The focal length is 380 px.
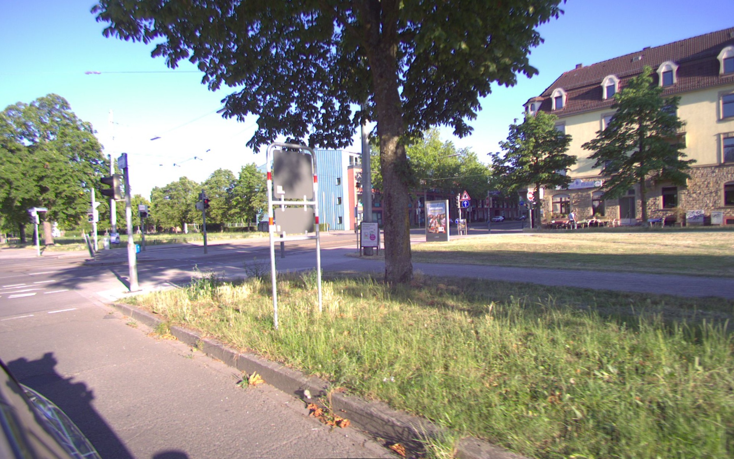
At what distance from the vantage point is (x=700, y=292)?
5783mm

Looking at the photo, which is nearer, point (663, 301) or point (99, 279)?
point (663, 301)

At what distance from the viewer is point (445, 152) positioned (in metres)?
67.1

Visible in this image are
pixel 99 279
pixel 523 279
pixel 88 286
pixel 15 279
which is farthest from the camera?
pixel 15 279

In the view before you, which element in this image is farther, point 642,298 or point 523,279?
point 523,279

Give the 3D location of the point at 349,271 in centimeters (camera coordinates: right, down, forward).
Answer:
(-32, 115, 1037)

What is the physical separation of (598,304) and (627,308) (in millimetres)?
386

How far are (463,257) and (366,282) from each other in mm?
6414

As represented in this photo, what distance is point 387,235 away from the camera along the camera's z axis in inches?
263

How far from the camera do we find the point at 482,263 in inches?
428

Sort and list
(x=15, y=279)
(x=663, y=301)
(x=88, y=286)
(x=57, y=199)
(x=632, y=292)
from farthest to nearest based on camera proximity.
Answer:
(x=57, y=199) > (x=15, y=279) > (x=88, y=286) > (x=632, y=292) > (x=663, y=301)

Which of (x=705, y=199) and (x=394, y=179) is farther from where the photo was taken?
(x=705, y=199)

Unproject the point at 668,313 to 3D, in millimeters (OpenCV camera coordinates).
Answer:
(3723, 1008, 4629)

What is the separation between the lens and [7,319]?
23.2ft

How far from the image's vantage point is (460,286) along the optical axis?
7.14 metres

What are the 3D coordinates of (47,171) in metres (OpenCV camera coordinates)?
(-25.18, -4.37, 30.60)

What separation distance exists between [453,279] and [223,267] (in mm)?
9571

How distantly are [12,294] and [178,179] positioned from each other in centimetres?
7073

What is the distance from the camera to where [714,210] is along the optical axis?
104ft

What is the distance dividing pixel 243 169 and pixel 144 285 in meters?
50.8

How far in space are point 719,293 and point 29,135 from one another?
157 feet

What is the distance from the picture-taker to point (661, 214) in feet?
112

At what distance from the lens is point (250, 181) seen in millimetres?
56256
